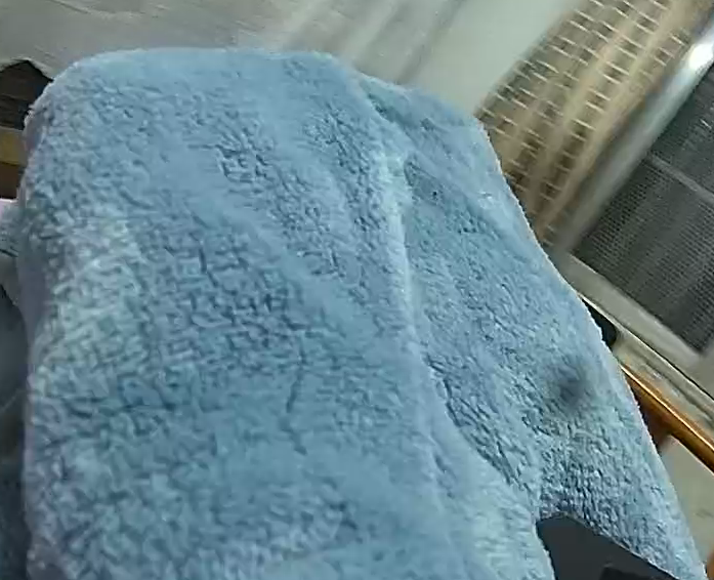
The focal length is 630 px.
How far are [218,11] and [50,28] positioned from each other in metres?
0.346

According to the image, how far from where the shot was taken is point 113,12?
1061 mm

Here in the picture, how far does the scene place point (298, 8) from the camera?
51.59 inches

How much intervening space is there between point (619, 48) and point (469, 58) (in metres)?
0.397

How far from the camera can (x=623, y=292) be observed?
5.112 ft

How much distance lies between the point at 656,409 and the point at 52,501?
87.1 centimetres

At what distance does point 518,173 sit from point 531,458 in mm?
1413

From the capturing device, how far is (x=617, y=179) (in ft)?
5.207

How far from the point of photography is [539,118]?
1.413 meters

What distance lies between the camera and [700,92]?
1533mm

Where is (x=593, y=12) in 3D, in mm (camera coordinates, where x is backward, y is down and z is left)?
(-1377, -715, -544)

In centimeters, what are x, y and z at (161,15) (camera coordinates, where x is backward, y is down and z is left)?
(-112.8, -55.9, 38.4)

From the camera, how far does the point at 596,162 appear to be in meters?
1.386

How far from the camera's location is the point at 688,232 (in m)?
1.502

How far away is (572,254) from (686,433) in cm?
90.3

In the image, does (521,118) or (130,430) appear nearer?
(130,430)

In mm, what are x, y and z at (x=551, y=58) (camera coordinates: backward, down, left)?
(-1429, -588, -450)

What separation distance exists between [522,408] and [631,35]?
150.6 cm

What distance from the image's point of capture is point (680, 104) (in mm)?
1551

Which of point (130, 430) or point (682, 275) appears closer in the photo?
point (130, 430)
